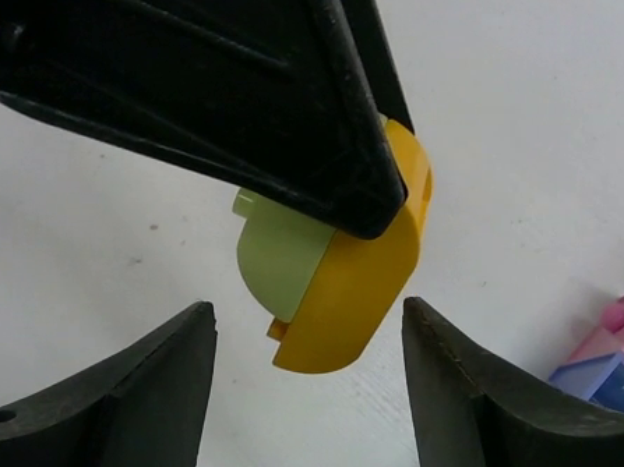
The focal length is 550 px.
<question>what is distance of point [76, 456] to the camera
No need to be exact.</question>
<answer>7 centimeters</answer>
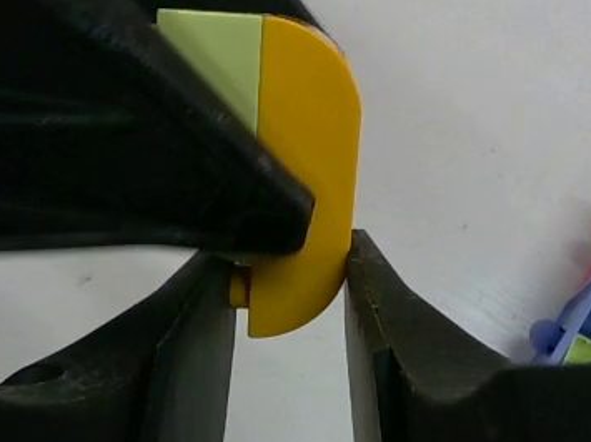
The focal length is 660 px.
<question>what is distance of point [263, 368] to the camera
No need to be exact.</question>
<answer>41 centimeters</answer>
